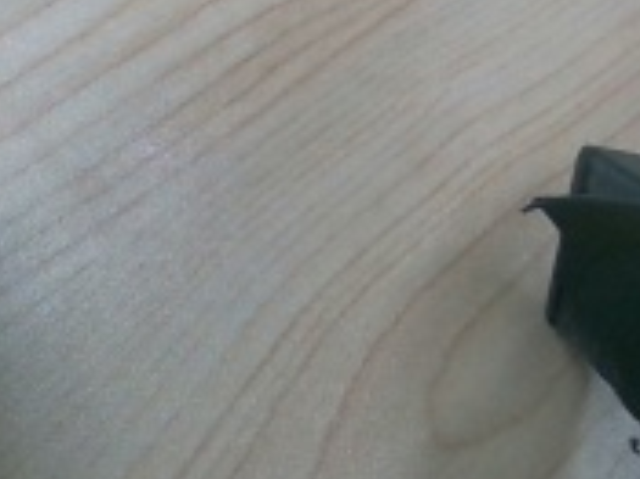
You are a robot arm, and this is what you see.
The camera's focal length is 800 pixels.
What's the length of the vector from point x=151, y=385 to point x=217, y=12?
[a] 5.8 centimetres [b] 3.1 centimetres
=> [a] 5.8 centimetres
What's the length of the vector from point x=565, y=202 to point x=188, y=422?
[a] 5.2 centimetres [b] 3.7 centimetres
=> [a] 5.2 centimetres
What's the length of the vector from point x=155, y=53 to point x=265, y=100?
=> 1.8 centimetres
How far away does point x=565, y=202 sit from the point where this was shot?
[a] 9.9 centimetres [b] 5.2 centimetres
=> [a] 9.9 centimetres
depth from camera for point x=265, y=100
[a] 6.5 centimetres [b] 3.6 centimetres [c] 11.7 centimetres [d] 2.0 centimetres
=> [c] 11.7 centimetres
